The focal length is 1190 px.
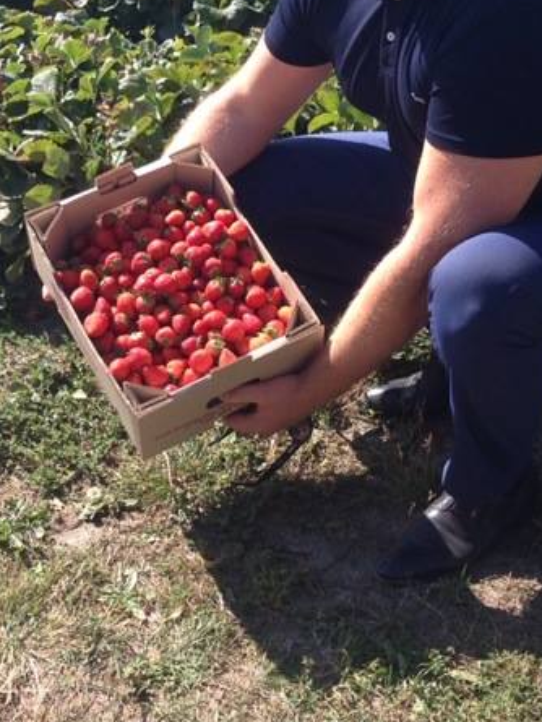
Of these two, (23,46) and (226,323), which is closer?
(226,323)

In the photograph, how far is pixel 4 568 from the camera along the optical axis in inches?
133

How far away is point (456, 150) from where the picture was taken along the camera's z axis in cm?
290

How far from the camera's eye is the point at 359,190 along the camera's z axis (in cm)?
378

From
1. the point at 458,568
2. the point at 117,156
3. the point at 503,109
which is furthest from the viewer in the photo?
the point at 117,156

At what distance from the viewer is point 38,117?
467 centimetres

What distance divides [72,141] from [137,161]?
272mm

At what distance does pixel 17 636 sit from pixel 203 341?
0.91 m

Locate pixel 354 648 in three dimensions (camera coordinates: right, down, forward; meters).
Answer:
(0.22, 0.74, 3.15)

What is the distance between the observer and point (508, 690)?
10.00 ft

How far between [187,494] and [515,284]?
1243 mm

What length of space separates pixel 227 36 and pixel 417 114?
2.05 m

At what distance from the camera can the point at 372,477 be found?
12.1 ft

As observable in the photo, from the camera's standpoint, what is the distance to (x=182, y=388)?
9.41 ft

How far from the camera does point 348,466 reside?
3.72 metres

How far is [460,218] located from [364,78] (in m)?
0.61

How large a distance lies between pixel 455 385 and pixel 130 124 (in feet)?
6.54

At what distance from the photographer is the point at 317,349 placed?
3.15m

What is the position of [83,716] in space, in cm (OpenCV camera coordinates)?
(-46, 86, 299)

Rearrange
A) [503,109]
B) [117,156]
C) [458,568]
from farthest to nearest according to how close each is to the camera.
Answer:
[117,156]
[458,568]
[503,109]

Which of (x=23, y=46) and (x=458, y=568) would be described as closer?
(x=458, y=568)

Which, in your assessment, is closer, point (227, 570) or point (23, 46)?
point (227, 570)

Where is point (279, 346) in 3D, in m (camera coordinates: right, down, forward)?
(0.02, -0.04, 2.98)
